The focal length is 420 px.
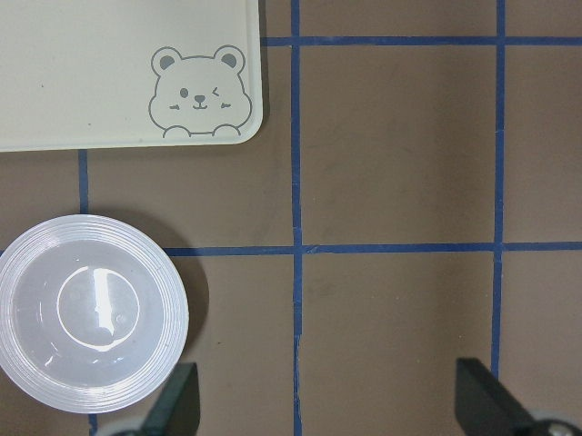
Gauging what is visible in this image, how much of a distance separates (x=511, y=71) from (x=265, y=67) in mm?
285

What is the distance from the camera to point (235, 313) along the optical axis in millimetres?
501

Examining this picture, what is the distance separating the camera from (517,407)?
11.4cm

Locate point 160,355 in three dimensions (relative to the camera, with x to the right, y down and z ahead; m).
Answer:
(-0.149, 0.155, 0.476)

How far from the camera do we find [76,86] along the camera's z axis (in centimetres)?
47.7

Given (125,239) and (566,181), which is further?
(566,181)

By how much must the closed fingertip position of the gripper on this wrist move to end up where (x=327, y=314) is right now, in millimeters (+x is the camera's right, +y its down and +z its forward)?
(30, 58, 343)

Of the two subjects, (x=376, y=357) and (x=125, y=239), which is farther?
(x=376, y=357)

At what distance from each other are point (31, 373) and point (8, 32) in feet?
1.26

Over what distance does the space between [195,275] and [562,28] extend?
515mm

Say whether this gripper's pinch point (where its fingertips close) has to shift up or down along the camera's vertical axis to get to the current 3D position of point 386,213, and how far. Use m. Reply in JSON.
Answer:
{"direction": "up", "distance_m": 0.064}

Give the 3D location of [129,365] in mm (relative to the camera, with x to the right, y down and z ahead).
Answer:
(-187, 169, 483)

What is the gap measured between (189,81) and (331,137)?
0.569 feet

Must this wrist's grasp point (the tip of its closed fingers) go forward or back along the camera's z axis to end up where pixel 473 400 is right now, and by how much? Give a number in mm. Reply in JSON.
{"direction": "back", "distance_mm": 29}

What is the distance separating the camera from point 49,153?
0.48 metres

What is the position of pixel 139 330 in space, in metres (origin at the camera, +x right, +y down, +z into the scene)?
(-0.177, 0.130, 0.488)

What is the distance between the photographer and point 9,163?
483mm

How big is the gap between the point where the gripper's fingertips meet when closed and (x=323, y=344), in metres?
0.36

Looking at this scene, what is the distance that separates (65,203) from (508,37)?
547mm

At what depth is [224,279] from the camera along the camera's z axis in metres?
0.50

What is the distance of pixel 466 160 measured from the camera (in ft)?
1.62

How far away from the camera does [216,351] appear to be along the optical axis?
1.650ft

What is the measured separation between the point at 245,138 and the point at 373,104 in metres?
0.15

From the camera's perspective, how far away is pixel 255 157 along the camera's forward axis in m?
0.49
